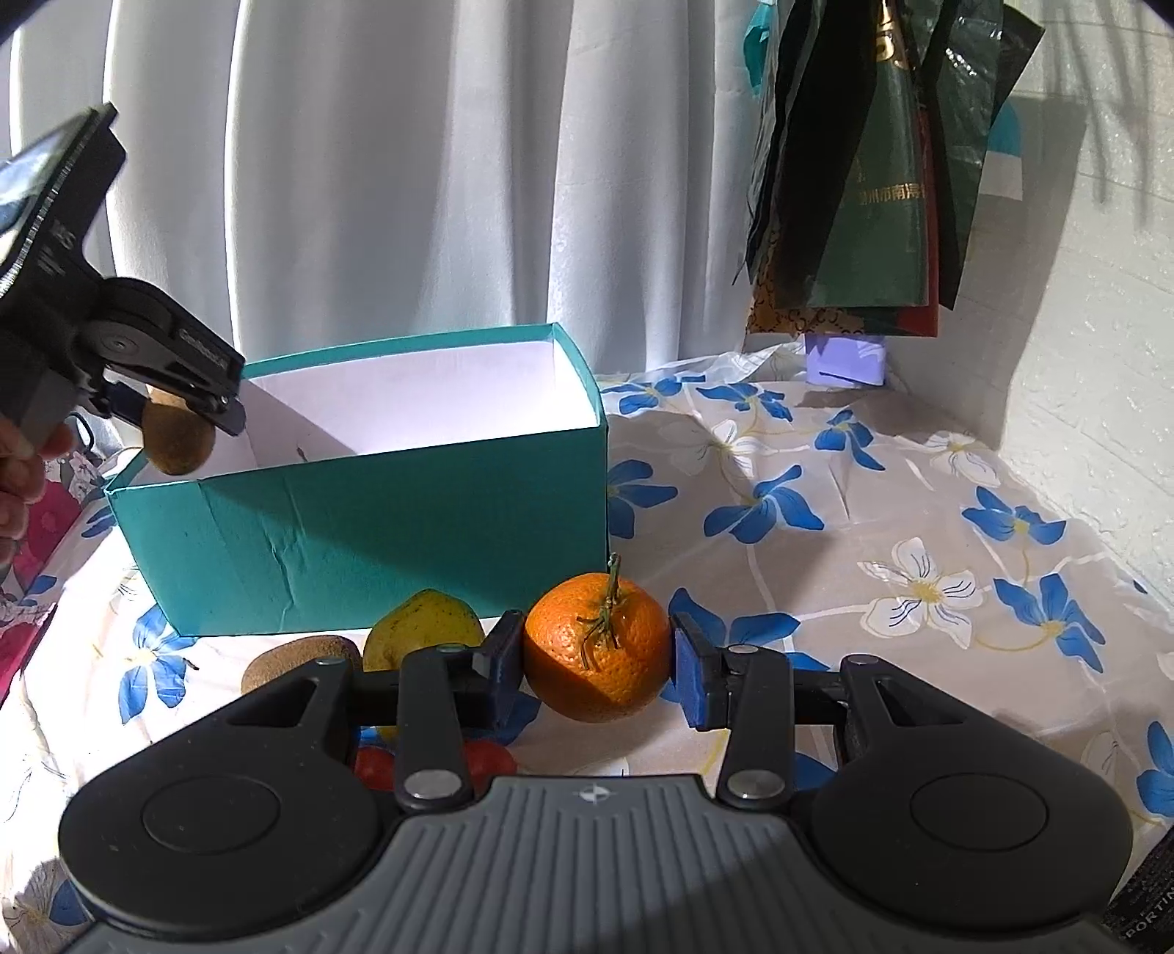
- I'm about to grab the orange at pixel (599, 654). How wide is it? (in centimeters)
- Something like 3.6 centimeters.
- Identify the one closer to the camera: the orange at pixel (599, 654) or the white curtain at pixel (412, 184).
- That would be the orange.
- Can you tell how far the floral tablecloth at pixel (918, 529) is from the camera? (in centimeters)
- Estimated at 35.9 centimeters.
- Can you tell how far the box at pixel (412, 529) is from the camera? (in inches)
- Approximately 10.1 inches.
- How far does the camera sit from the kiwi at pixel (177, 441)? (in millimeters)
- Approximately 212 millimeters.
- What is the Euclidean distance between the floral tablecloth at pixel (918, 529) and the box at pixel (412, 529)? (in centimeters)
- Around 34.8 centimeters, point to point.
